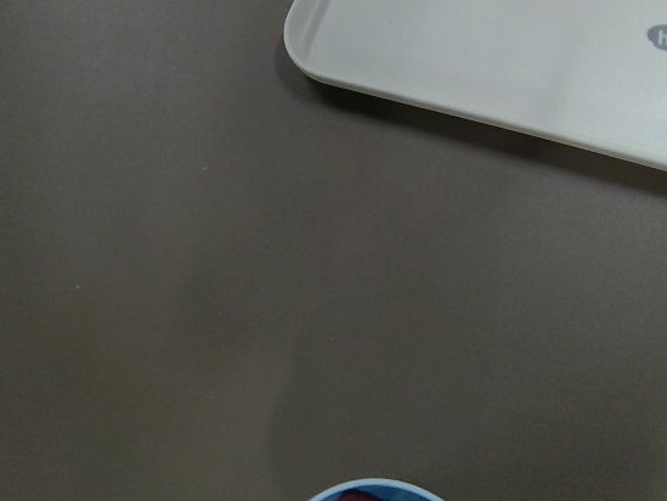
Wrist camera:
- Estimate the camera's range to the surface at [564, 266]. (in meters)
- 0.267 meters.
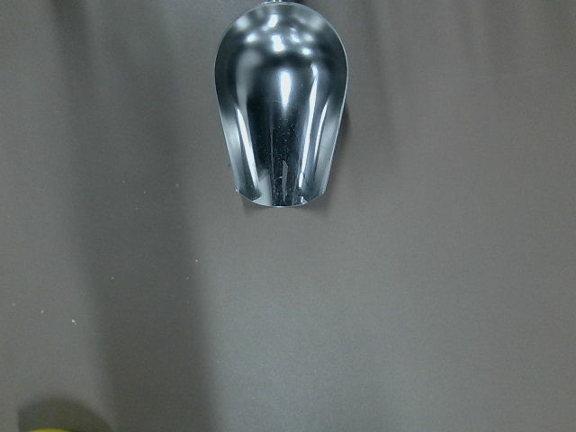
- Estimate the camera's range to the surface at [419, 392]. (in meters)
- 0.353 meters.
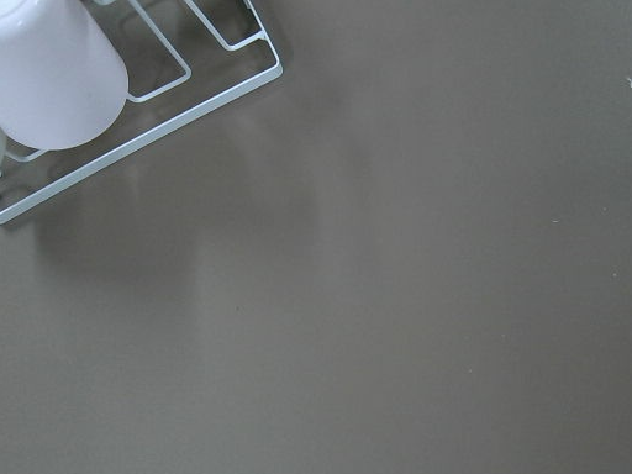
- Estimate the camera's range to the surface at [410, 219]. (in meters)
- 0.375 meters.
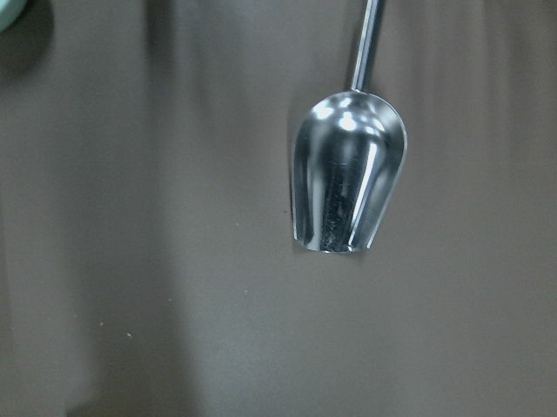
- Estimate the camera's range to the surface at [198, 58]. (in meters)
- 0.359 meters.
